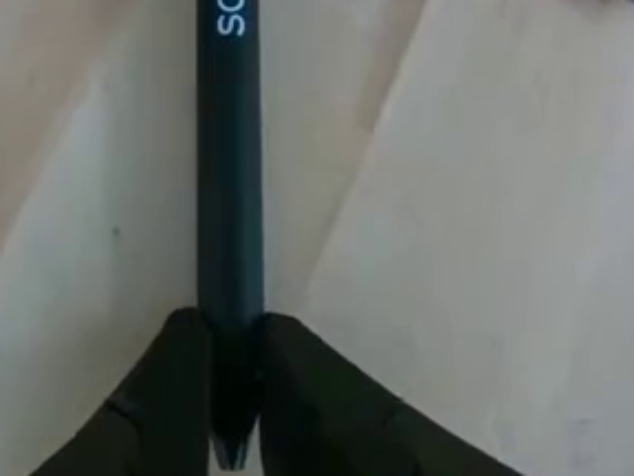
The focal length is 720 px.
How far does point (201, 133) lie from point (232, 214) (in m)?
0.012

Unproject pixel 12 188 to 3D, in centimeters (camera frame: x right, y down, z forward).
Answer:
(-4.2, -0.7, 9.3)

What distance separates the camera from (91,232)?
0.095 metres

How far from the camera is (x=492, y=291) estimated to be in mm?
106

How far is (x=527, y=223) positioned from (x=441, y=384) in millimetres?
26

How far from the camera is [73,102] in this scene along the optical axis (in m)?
0.097

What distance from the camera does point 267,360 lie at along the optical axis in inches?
3.57

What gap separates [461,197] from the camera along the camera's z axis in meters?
0.107

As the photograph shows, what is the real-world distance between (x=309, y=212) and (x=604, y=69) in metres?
0.050

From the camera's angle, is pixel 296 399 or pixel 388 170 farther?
pixel 388 170

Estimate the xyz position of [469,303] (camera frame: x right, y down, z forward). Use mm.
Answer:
(20, 9, 105)

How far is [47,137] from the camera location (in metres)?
0.096

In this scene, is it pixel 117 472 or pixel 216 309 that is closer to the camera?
pixel 117 472

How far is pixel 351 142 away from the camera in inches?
4.14

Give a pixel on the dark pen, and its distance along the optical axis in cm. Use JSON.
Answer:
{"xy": [227, 100], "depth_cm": 9.7}

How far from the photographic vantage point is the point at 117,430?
68 mm
